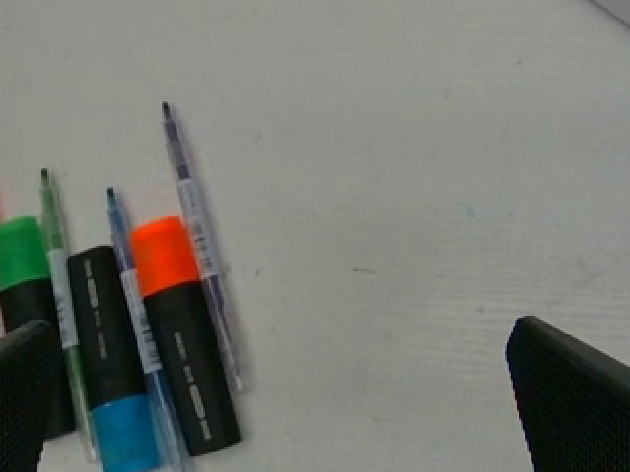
Work out how far the spot at (x=112, y=6) is from the camera's viewpoint. Tell me briefly. 0.397 m, roughly.
What's the depth of the spot at (x=447, y=213) in this frame? Tell me briefly. 0.332 m, roughly.
Is the spot at (x=346, y=441) in front of the spot at (x=149, y=180), as seen from the camera? Reply YES or NO. YES
How far does the camera sit from the spot at (x=484, y=281)? Tell me briefly. Somewhere near 0.322 m.
Tell me how far into the scene the spot at (x=326, y=441) sits, measured from the camera. Tell me briefly. Roughly 0.321 m.
the depth at the spot at (x=451, y=207)? Tell me briefly. Maybe 0.332 m.
